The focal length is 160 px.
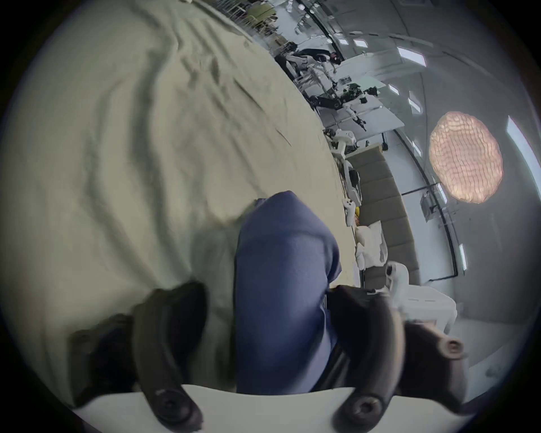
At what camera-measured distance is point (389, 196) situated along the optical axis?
860mm

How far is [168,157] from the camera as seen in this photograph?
92mm

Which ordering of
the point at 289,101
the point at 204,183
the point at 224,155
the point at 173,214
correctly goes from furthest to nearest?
the point at 289,101 > the point at 224,155 > the point at 204,183 > the point at 173,214

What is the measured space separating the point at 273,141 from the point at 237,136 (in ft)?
0.28

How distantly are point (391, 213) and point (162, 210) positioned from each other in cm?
110.4

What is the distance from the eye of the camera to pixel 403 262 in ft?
2.23

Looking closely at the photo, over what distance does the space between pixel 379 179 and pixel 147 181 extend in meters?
1.23

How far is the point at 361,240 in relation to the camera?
744 millimetres

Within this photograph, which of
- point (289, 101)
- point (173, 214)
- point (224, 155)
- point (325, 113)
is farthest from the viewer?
point (325, 113)

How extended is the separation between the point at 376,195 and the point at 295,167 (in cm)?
93.0

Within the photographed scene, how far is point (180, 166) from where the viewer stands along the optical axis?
0.329 feet

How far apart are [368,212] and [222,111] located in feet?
3.41

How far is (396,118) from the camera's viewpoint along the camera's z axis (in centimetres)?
199.2

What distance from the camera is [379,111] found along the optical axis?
91.01 inches

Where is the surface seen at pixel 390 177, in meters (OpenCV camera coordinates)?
(0.839, -0.278, 0.897)

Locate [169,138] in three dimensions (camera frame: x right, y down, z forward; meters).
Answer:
(-0.075, -0.058, 0.093)

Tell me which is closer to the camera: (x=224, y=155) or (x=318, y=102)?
(x=224, y=155)

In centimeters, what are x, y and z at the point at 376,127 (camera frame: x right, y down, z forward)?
(193.0, -164.1, 219.9)

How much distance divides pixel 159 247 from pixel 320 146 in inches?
24.91

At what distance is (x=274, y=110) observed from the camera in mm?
272

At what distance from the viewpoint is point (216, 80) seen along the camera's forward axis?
0.486 ft

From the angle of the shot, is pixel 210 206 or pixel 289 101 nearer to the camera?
pixel 210 206

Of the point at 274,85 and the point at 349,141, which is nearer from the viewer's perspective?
the point at 274,85
